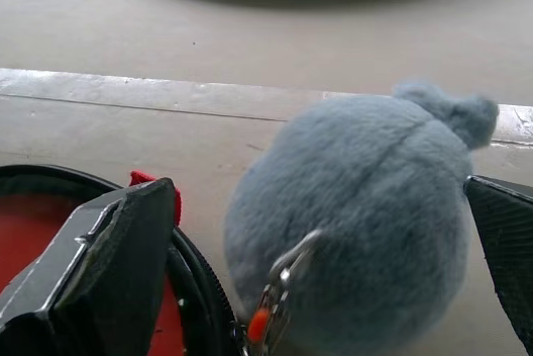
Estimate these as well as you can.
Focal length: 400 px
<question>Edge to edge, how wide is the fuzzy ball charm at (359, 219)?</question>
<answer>It's about 5.8 centimeters across.</answer>
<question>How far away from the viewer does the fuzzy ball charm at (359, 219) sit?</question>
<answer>Close to 8.8 centimeters.</answer>
